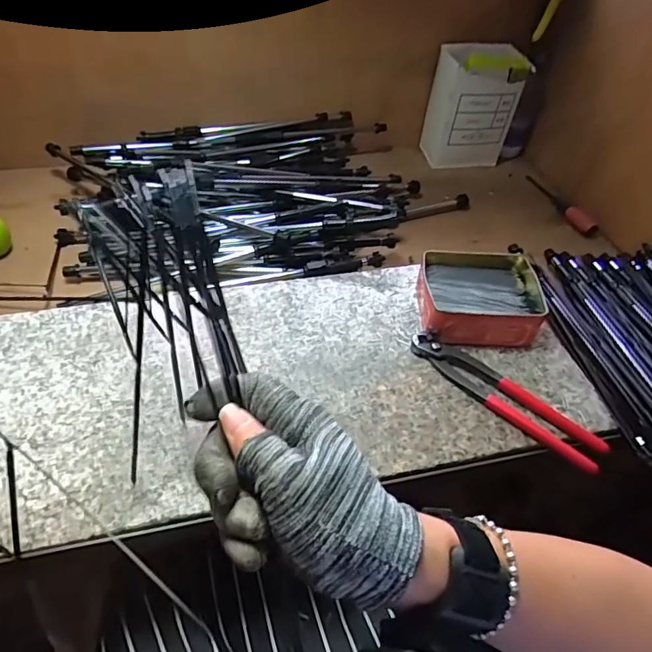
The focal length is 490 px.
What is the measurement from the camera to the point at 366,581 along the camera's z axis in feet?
0.71

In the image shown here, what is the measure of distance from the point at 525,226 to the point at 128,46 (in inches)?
25.22

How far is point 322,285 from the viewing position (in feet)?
1.88

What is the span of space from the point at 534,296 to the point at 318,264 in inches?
9.63

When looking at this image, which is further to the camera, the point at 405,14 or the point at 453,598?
the point at 405,14

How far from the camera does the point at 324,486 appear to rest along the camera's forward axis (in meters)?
0.22

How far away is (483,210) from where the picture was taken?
0.73 metres

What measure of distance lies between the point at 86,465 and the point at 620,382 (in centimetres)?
50.1

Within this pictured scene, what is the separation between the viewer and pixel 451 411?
18.22 inches

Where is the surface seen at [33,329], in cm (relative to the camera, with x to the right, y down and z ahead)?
(-30.3, 0.4, 50.5)

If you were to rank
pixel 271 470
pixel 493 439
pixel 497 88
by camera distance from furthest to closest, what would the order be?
1. pixel 497 88
2. pixel 493 439
3. pixel 271 470

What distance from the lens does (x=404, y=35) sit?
73.7cm

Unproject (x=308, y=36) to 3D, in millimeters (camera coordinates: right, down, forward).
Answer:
(-27, -452, 761)

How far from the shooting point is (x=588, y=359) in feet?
1.68

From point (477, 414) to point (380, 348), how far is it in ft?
0.38

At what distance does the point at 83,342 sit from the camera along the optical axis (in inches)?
19.56

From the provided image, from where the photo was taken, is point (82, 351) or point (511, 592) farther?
point (82, 351)

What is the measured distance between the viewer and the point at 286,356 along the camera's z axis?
498 millimetres

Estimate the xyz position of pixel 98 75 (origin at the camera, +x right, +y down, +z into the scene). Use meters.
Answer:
(-0.337, -0.371, 0.722)

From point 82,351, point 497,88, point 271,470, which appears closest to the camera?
point 271,470

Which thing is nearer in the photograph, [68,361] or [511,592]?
[511,592]

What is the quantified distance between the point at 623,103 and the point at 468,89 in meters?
0.21

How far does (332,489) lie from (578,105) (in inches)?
28.52
